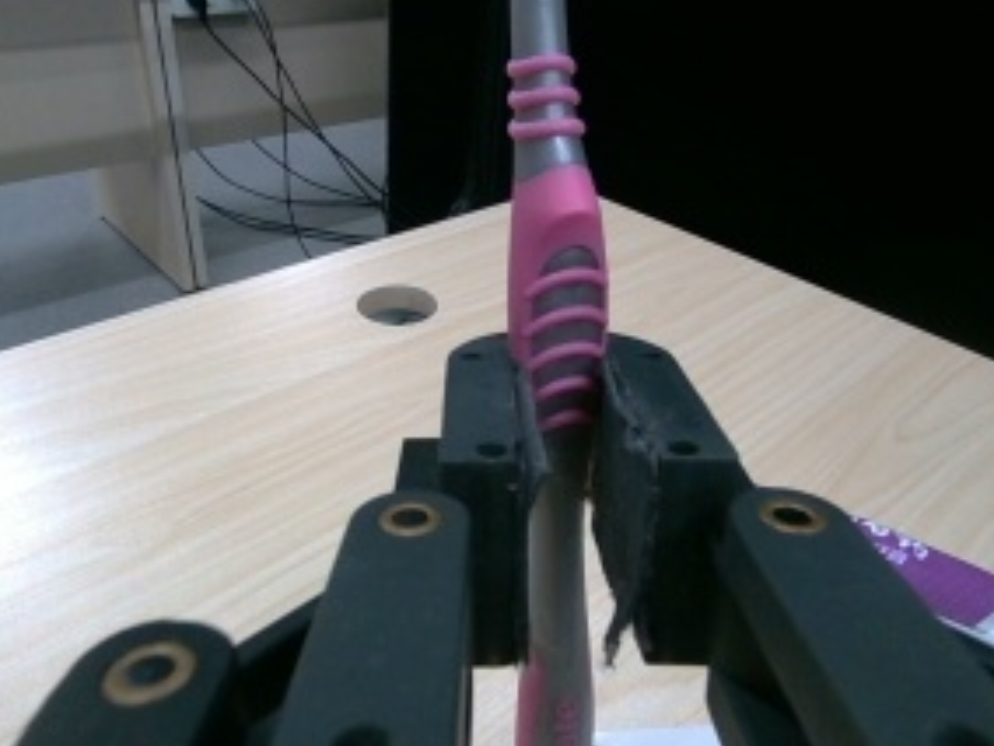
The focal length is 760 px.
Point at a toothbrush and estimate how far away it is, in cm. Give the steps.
Location: (558, 246)
Opposite edges: (509, 343), (603, 343)
Size in the image = 603 - 509 = 94 px
Physical size ≈ 1.1 cm
Depth = focal length * physical size / size in the image = 760 * 1.1 / 94 = 8.9 cm
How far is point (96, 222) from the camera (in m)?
2.02
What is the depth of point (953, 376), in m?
0.45
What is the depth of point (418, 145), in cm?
147.0
